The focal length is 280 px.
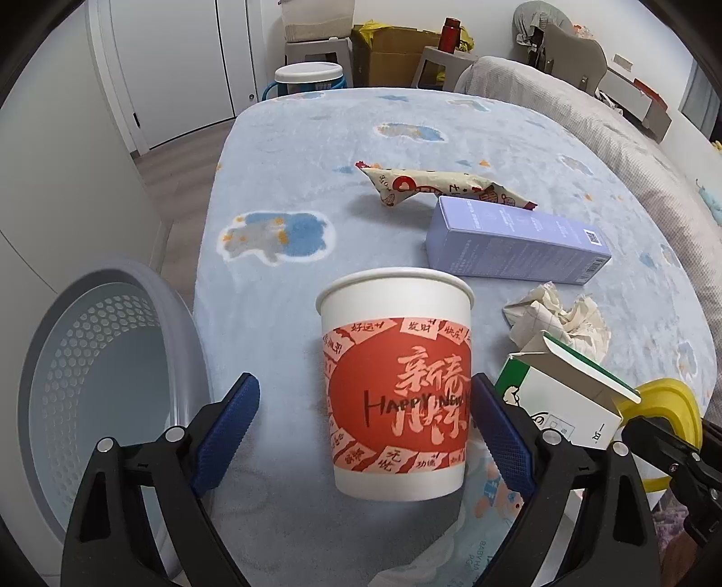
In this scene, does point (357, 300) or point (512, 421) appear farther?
point (357, 300)

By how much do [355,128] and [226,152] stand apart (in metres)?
0.161

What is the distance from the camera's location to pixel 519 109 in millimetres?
429

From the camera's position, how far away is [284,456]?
0.409ft

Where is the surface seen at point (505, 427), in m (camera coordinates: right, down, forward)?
(0.046, 0.039, 0.076)

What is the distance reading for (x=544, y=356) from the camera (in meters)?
0.097

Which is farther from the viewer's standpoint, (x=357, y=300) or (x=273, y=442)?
(x=273, y=442)

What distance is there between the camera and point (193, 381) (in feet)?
0.409

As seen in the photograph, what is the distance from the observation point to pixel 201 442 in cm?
6.6

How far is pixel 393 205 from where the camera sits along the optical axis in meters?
0.213

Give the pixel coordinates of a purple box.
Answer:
(515,241)

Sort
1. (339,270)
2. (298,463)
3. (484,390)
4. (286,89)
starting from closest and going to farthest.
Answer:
1. (484,390)
2. (298,463)
3. (339,270)
4. (286,89)

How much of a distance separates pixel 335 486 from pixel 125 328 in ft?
0.884

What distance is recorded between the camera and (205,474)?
6.1cm

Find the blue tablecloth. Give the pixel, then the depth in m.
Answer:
(280,180), 0.231 m

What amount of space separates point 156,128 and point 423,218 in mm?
1905

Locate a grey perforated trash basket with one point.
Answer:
(104, 388)

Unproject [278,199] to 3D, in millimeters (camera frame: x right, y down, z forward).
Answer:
(-72, -93, 217)

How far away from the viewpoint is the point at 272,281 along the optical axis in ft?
0.577

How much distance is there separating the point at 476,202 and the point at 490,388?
0.393 feet

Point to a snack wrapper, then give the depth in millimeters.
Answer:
(432, 185), 172 millimeters
